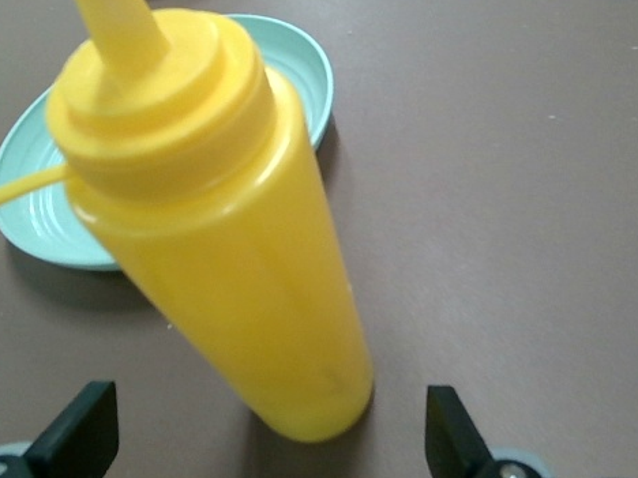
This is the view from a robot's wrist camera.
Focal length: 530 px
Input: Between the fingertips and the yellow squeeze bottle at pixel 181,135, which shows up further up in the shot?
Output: the yellow squeeze bottle at pixel 181,135
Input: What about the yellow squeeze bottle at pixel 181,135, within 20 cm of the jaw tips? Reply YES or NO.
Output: YES
